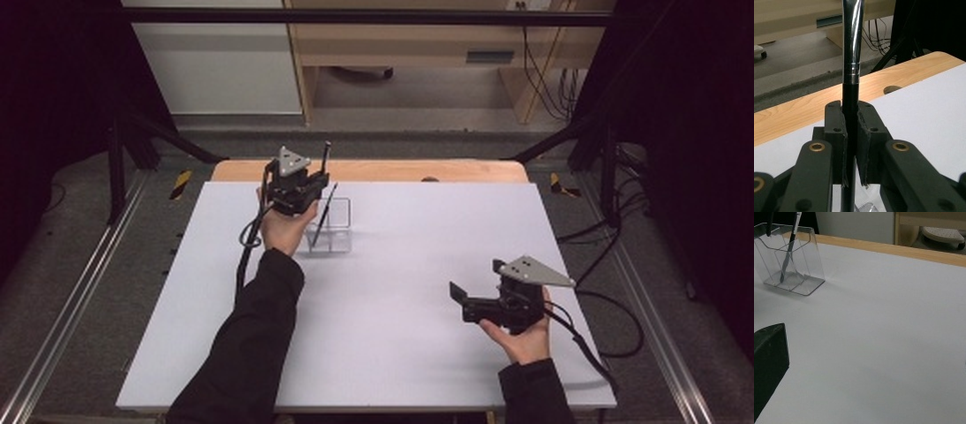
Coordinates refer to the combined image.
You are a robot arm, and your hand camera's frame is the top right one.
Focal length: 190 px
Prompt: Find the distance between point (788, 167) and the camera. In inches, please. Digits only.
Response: 9.7

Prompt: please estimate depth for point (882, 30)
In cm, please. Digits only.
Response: 192.2

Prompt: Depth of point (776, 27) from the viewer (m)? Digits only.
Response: 1.155

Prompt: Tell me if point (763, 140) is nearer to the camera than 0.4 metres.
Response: Yes.

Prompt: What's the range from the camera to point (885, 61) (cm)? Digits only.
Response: 148.4

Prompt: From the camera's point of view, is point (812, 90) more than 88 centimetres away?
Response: Yes.

